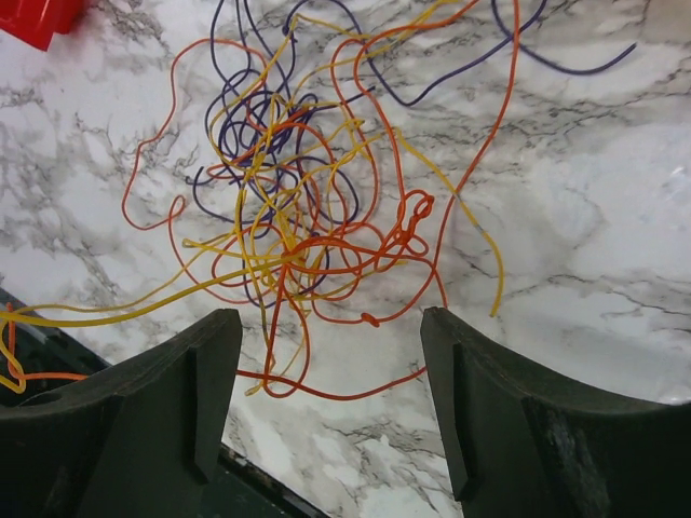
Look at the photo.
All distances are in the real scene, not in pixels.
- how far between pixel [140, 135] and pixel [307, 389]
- About 24.7 centimetres.
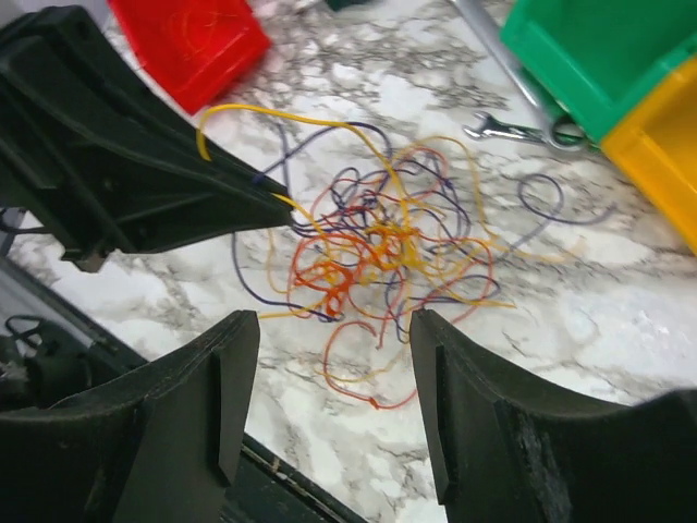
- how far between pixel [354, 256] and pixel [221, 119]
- About 23.3 centimetres.
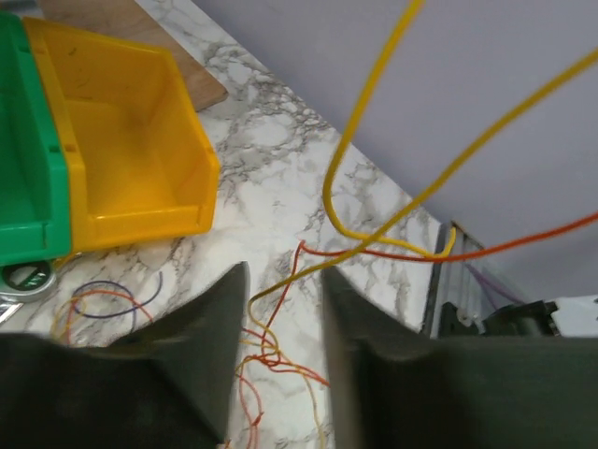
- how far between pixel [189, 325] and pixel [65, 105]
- About 25.7 centimetres.
